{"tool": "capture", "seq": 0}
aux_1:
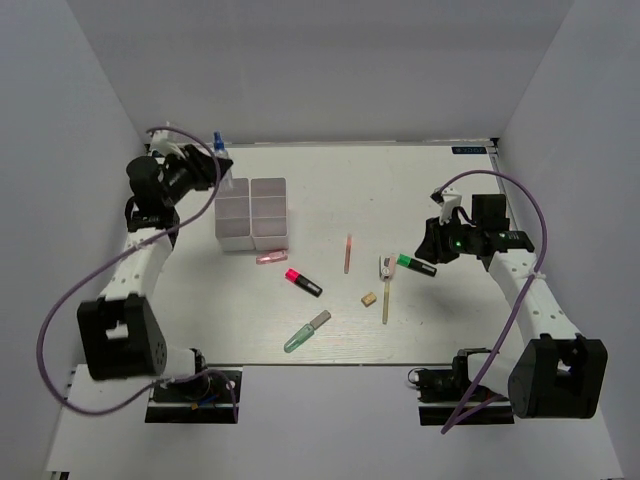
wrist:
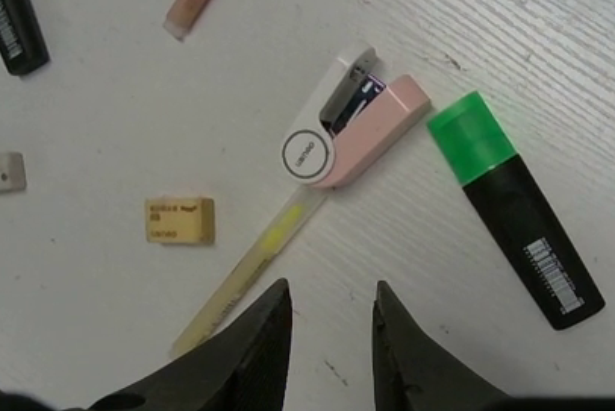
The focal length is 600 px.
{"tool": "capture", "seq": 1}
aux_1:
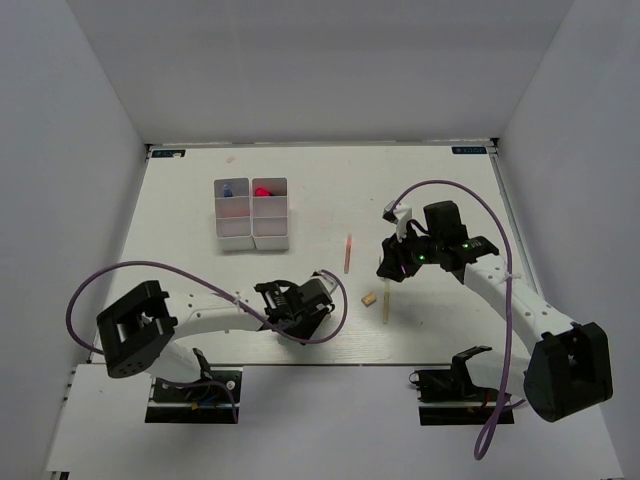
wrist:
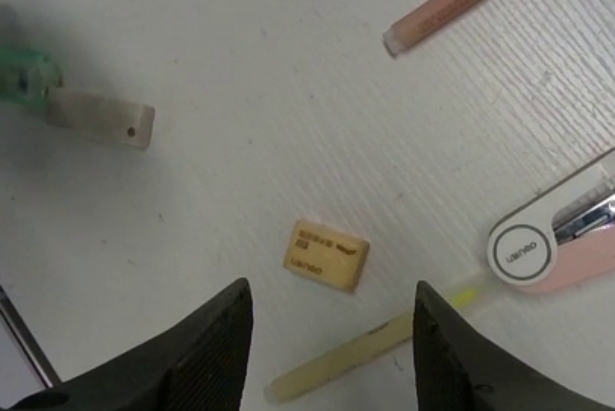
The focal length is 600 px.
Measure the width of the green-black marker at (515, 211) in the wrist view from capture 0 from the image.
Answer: 2.7 centimeters.
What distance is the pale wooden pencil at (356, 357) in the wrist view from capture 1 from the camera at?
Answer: 26.2 centimeters.
